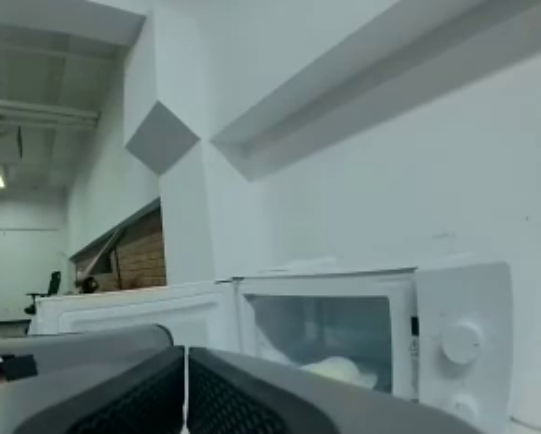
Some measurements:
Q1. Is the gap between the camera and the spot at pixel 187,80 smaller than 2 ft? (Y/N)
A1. N.

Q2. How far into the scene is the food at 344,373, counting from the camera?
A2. 1.5 ft.

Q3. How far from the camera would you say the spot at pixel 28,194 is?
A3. 14.3 ft.

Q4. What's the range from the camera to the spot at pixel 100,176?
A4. 8.2 ft.

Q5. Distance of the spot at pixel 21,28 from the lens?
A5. 5.1 ft.

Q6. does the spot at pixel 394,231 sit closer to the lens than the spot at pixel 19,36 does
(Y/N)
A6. Y.

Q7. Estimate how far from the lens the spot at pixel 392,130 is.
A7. 2.2 ft.

